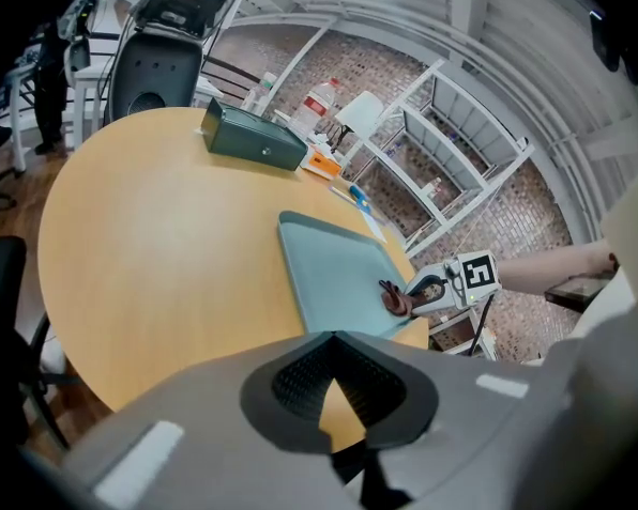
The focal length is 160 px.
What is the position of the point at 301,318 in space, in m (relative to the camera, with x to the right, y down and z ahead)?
(-0.020, 0.072, 0.175)

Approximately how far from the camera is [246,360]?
68 mm

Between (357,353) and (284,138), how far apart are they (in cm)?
45.4

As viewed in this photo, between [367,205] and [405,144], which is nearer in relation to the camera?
[367,205]

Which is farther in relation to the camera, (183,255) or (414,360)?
(183,255)

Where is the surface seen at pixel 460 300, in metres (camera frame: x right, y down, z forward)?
(0.252, 0.083, 0.223)

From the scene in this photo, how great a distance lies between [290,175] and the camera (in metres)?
0.405

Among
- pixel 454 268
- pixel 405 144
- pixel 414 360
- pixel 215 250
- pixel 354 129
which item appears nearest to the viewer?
pixel 414 360

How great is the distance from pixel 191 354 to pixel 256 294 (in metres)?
0.082

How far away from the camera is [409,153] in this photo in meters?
1.357

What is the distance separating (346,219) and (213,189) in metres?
0.337

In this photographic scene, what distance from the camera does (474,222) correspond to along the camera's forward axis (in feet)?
3.984

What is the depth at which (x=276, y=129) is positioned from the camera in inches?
14.53

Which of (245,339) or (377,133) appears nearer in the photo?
(245,339)

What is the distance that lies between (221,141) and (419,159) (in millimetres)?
1785

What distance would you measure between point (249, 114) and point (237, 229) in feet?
1.181

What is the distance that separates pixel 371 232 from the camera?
528 mm

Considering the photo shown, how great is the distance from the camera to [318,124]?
70.56 inches

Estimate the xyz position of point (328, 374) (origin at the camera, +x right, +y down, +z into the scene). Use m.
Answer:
(0.005, 0.084, 0.097)

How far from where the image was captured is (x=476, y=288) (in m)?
0.194

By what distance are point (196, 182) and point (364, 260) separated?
1.145ft

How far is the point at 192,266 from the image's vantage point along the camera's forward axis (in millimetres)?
135

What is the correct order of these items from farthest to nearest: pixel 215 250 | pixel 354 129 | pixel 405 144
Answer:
pixel 405 144 → pixel 354 129 → pixel 215 250
